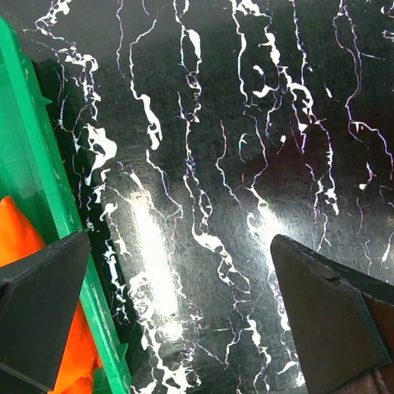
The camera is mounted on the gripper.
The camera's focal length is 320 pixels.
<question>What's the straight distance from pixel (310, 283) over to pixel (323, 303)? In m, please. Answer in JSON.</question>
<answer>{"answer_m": 0.010}</answer>
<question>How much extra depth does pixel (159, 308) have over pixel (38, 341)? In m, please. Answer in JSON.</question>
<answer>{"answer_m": 0.230}</answer>
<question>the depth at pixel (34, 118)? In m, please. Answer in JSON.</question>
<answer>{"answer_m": 0.241}</answer>
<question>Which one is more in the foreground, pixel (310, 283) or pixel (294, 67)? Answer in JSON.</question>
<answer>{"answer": "pixel (310, 283)"}</answer>
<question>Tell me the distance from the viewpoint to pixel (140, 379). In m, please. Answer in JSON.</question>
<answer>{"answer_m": 0.334}</answer>
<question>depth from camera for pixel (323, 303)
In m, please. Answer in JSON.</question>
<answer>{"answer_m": 0.098}</answer>
